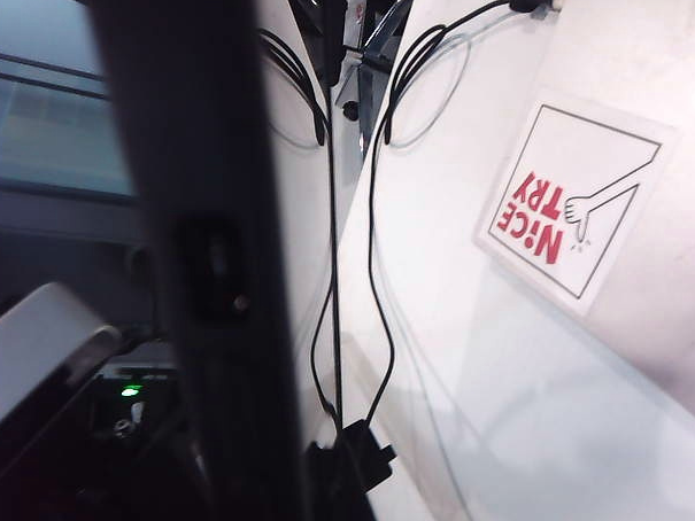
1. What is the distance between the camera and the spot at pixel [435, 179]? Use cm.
39.6 centimeters
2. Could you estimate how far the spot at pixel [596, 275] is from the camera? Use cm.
24.2 centimeters
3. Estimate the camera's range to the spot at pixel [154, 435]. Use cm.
19.3 centimeters
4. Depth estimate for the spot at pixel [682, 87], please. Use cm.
21.1 centimeters
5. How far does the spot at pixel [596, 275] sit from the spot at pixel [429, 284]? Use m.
0.159 meters
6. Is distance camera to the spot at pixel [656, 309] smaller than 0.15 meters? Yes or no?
no
